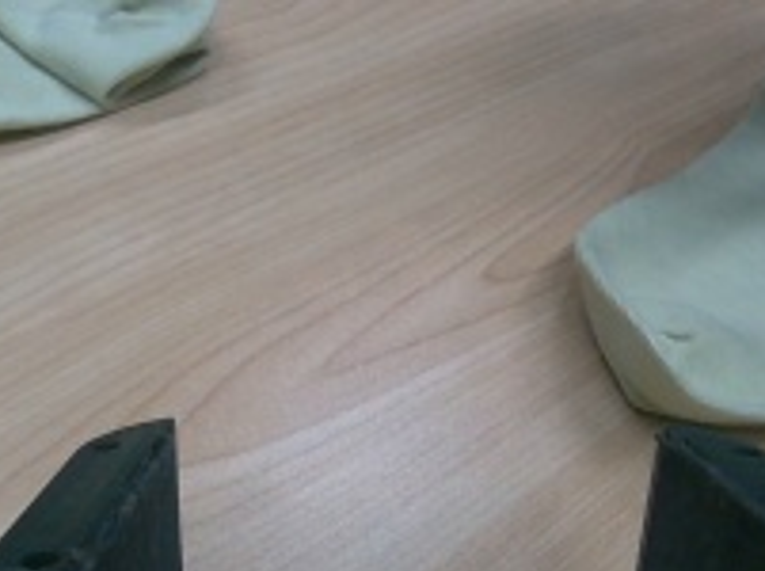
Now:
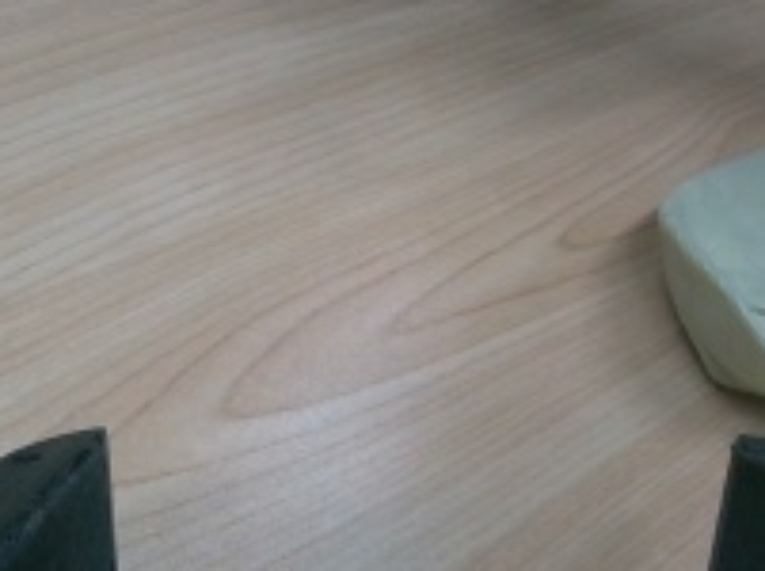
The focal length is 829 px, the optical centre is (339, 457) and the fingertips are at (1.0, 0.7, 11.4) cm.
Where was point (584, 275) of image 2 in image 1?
[509, 308]
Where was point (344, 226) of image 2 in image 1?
[277, 271]
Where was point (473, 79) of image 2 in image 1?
[399, 120]
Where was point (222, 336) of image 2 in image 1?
[161, 387]
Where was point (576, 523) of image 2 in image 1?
[506, 551]
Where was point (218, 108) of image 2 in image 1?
[150, 159]
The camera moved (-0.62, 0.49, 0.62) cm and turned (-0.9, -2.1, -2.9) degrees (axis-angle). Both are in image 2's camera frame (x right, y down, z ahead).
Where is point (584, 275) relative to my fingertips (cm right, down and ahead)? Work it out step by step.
Match in image 1: (509, 308)
Lens distortion: small
Without the rotation = (509, 308) rotated by (0.9, 2.1, 2.9) degrees = (549, 303)
Shift in x = 549 - 584 = -35 px
Pixels from centre = 549 - 339 = 210 px
Depth = (focal length × move right - pixels from centre × move ahead) / shift = (829 × (-0.62) - 210 × 0.62) / (-35) = (-513.98 - 130.2) / (-35) = -644.18 / (-35) = 18.4 cm
Right of the camera = (x - centre x) × depth / focal length = (584 - 339) × 18.4 / 829 = 5.4 cm
Down from the camera = (y - centre y) × depth / focal length = (275 - 457) × 18.4 / 829 = -4.0 cm
Offset = (right, down, depth) - fingertips = (5.4, -4.0, 18.4) - (1.0, 0.7, 11.4) = (4.4, -4.7, 7.0) cm
Between the fingers? no
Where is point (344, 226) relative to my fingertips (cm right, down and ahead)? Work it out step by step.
Match in image 1: (277, 271)
Lens distortion: small
Without the rotation = (277, 271) rotated by (0.9, 2.1, 2.9) degrees = (317, 255)
Shift in y = 255 - 226 = 29 px
Pixels from centre = 255 - 457 = -202 px
Depth = (focal length × move down - pixels from centre × move ahead) / shift = (829 × 0.49 - (-202) × 0.62) / 29 = (406.21 - (-125.24)) / 29 = 531.45 / 29 = 18.3 cm
Right of the camera = (x - centre x) × depth / focal length = (344 - 339) × 18.3 / 829 = 0.1 cm
Down from the camera = (y - centre y) × depth / focal length = (226 - 457) × 18.3 / 829 = -5.1 cm
Offset = (right, down, depth) - fingertips = (0.1, -5.1, 18.3) - (1.0, 0.7, 11.4) = (-0.9, -5.8, 6.9) cm
Between the fingers? no
